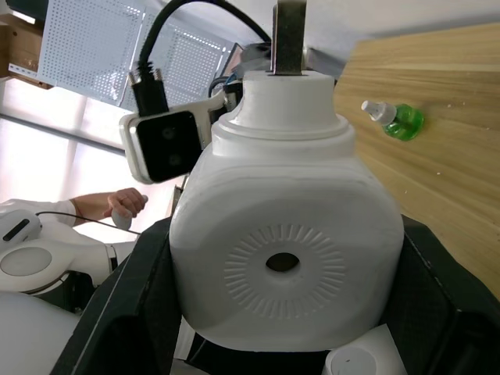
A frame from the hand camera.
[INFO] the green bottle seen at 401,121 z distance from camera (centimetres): 40
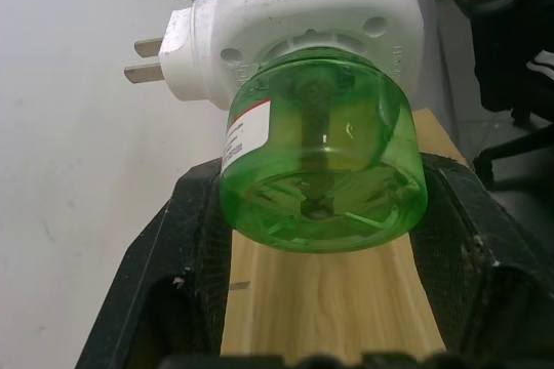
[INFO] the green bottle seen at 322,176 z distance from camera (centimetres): 7
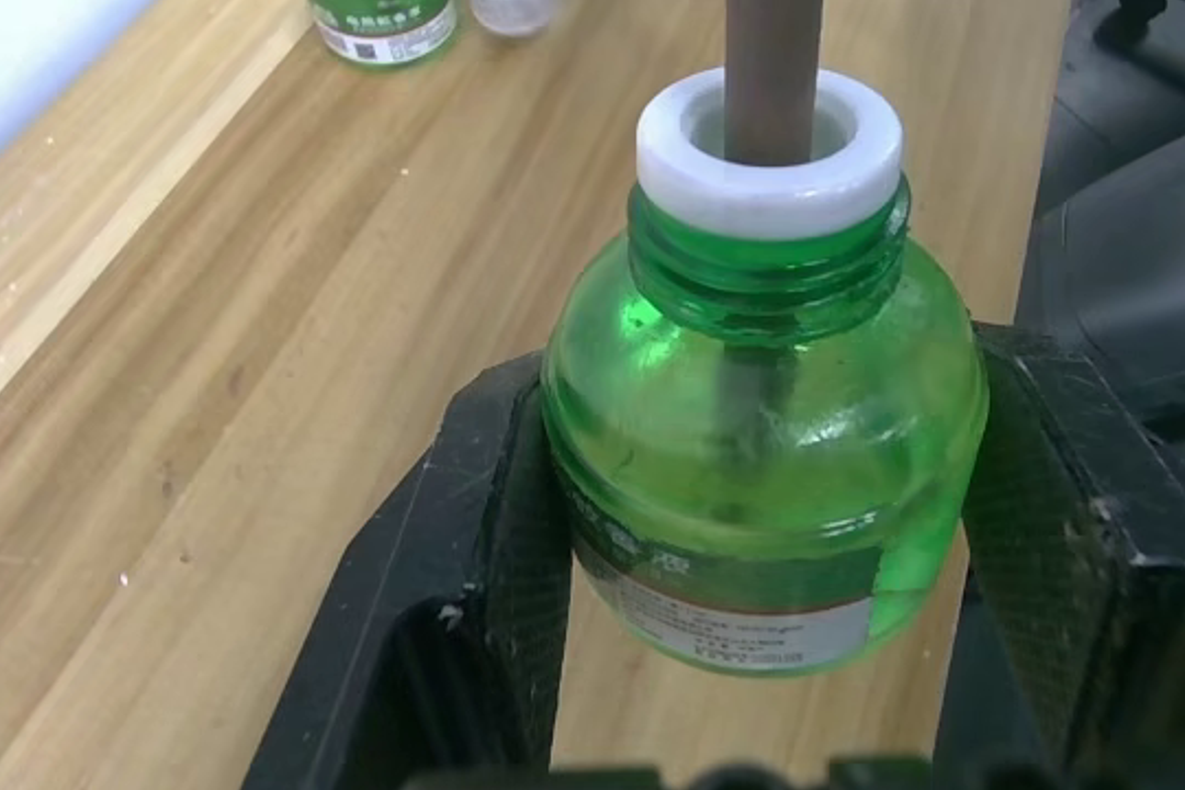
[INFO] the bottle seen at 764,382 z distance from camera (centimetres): 7
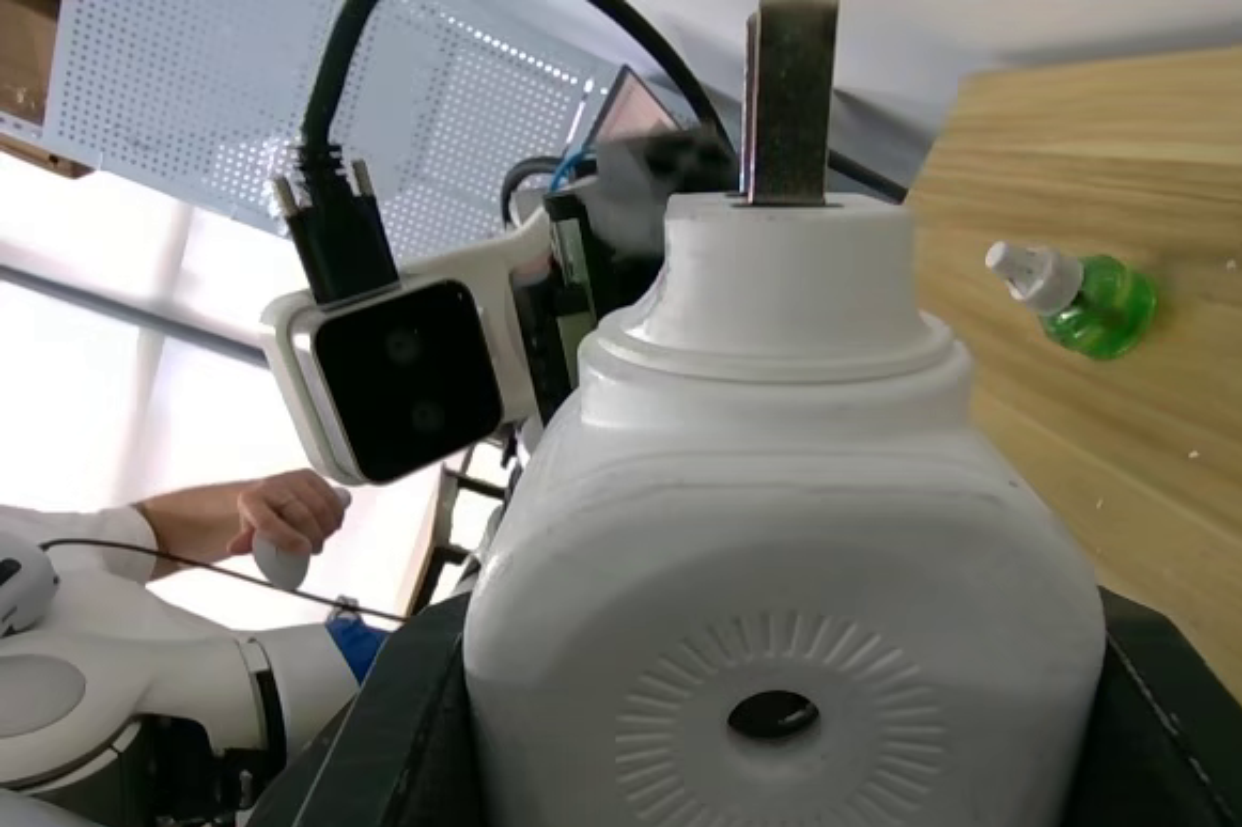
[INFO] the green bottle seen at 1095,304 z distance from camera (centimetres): 39
